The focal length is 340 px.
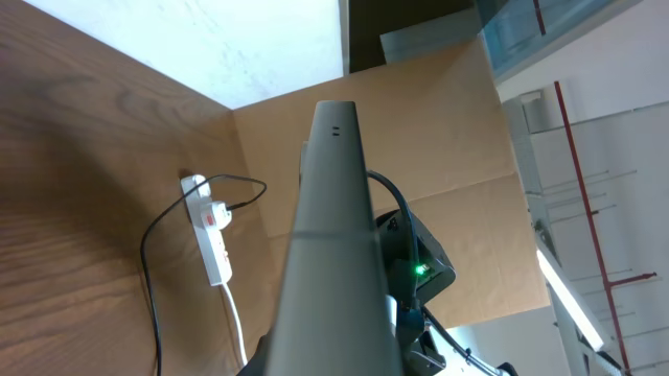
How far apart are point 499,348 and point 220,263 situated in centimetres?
391.9

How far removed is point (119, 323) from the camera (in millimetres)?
388

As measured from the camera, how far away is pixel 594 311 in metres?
3.25

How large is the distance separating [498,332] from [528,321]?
13.43 inches

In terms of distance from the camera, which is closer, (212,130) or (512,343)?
(212,130)

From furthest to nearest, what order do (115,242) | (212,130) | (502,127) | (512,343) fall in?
1. (512,343)
2. (502,127)
3. (212,130)
4. (115,242)

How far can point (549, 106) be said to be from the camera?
319.7cm

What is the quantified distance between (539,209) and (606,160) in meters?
0.73

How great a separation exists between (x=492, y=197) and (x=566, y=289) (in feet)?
8.71

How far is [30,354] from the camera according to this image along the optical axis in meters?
0.28

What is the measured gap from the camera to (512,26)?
9.192ft

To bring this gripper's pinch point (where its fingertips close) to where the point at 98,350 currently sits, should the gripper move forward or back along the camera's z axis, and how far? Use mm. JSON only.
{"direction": "forward", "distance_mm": 255}

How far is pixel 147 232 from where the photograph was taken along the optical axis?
482mm

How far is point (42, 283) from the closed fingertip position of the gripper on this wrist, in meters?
0.35

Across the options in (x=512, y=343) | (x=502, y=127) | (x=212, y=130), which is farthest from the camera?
(x=512, y=343)

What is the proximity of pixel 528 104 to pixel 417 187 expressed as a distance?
2824 millimetres

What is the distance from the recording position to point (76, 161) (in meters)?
0.39

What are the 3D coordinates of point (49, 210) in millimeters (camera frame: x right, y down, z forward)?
(-289, 22, 336)

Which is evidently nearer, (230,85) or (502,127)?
(230,85)

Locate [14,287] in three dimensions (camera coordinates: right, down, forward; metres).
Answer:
(-0.274, 0.084, 0.285)

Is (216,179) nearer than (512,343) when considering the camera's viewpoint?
Yes

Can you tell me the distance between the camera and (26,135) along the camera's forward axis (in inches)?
13.12

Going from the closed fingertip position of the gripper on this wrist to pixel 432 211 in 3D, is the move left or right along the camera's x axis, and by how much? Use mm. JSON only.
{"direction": "right", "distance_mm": 286}

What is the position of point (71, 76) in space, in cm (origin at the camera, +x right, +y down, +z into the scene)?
(-32.8, -13.8, 41.3)

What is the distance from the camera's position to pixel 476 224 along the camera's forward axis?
1.02 metres

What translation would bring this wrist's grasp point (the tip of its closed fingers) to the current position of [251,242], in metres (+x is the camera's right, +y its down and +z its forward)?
(-0.231, 0.111, 0.814)
